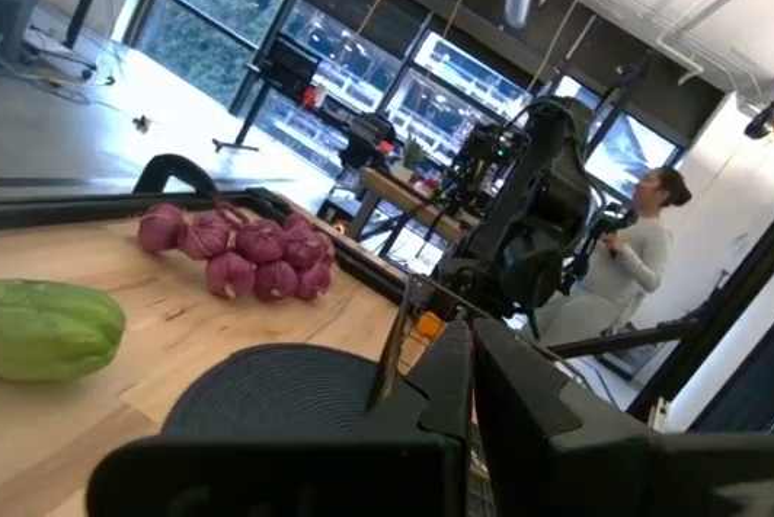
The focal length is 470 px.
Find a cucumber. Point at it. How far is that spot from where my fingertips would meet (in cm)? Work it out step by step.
Where the fingertips would meet: pixel (470, 342), depth ≈ 11.0 cm
Cucumber: pixel (38, 328), depth ≈ 26.4 cm
Ahead = object depth - fingertip depth = 26.4 - 11.0 = 15.4 cm
Right of the fingertips ≈ -23.0 cm
Down from the fingertips ≈ 2.0 cm
Distance = sqrt(ahead^2 + right^2 + down^2) = sqrt(15.4^2 + (-23.0)^2 + 2.0^2) = 27.8 cm
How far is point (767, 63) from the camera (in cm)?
376.8
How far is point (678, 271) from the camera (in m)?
4.249
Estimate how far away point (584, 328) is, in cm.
247.6
